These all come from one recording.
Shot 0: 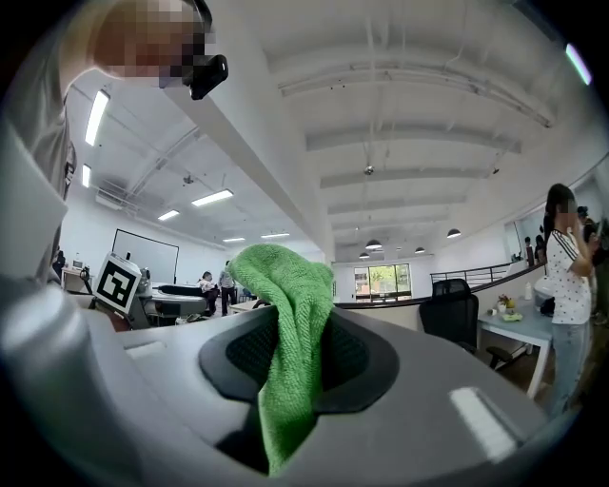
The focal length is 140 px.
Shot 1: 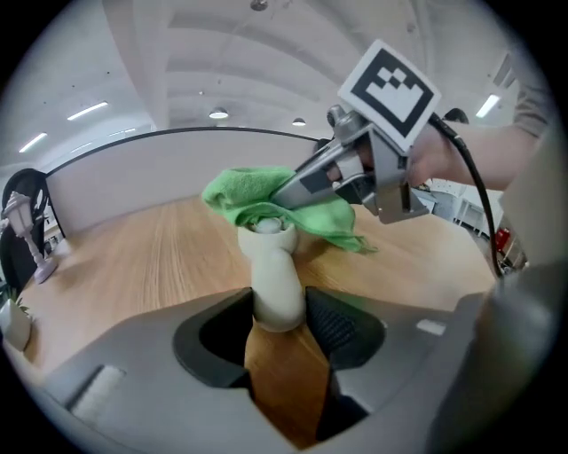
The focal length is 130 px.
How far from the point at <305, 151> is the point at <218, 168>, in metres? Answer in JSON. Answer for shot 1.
{"estimate_m": 0.5}

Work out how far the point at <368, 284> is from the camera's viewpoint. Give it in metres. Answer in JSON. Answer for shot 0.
{"estimate_m": 6.6}

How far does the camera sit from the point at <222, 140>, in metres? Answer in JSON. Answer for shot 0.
{"estimate_m": 0.8}

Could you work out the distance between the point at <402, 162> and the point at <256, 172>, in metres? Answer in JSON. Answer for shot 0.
{"estimate_m": 3.5}

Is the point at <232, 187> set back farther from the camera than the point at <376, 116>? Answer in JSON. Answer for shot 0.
{"estimate": true}

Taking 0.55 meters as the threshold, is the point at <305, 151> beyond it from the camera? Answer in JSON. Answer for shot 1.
{"estimate": true}

